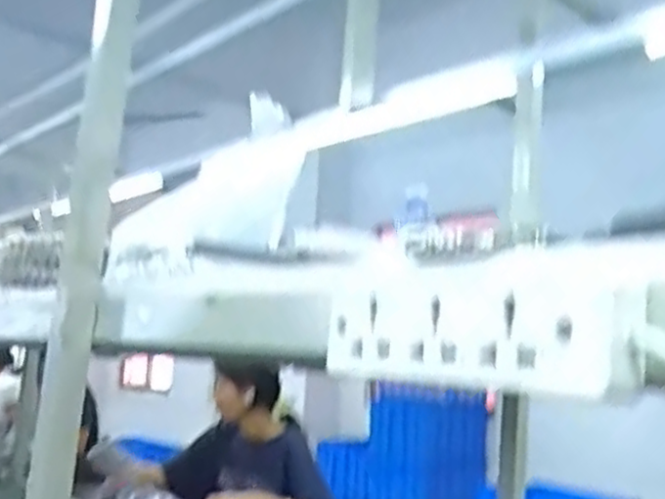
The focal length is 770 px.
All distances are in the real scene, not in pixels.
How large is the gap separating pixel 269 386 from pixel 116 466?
547 millimetres

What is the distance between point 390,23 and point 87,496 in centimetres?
181.5

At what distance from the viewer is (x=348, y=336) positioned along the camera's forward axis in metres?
0.408

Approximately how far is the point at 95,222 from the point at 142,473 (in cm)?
179.1

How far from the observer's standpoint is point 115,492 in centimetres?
232.1

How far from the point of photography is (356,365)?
0.404 metres

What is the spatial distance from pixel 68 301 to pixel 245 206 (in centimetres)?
24.6

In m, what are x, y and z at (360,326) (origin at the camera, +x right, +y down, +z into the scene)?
(0.015, 0.041, 0.408)

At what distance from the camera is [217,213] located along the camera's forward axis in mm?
953

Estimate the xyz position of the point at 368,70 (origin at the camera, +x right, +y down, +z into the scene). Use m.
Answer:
(0.050, -0.251, 1.081)

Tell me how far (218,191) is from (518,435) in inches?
23.24

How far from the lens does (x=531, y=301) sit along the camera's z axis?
32.8 centimetres

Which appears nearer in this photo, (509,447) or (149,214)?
(149,214)

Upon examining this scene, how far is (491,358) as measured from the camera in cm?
34.1

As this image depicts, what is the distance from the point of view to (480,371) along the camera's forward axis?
13.54 inches

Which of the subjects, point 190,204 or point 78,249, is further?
point 190,204

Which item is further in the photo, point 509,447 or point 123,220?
point 509,447

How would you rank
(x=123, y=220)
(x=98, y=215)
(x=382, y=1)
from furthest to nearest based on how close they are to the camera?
(x=382, y=1)
(x=123, y=220)
(x=98, y=215)

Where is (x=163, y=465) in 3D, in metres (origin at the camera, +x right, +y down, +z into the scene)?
(-0.521, 0.667, 2.355)

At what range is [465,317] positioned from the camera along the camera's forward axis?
356 mm

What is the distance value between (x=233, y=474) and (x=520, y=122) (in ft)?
4.986

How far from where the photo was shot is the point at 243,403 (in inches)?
88.69

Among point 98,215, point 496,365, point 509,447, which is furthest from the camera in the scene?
point 509,447
